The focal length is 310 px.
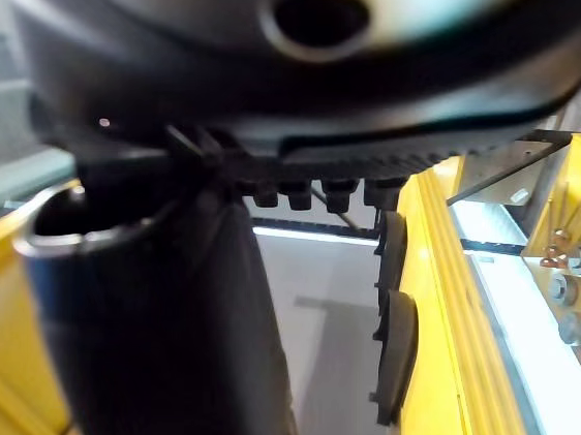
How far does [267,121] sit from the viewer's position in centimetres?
5.5

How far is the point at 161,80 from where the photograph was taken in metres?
0.05

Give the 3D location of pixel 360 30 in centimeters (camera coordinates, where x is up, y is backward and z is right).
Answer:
(2.8, -4.8, 1.1)

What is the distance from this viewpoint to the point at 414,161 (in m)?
0.07

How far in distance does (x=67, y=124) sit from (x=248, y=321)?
5.0 cm

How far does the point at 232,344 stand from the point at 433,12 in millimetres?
64

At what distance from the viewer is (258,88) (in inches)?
2.03

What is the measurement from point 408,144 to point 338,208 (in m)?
0.07

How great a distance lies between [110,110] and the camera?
0.05 meters

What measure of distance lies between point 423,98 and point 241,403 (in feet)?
0.22

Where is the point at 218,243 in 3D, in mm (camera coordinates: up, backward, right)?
(-5, -59, -14)

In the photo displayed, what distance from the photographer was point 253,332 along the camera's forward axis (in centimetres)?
6.6

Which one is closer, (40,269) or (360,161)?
(40,269)

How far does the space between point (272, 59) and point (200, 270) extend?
3.7cm

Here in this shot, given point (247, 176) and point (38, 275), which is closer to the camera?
point (38, 275)

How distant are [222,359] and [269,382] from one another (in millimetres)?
18

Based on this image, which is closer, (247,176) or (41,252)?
(41,252)

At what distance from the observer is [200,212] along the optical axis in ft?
0.18

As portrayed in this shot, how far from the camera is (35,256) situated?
0.04 metres

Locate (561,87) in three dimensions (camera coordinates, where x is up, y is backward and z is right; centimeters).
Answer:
(2.3, -5.5, 4.7)

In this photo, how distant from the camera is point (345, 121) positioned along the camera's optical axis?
2.22 inches
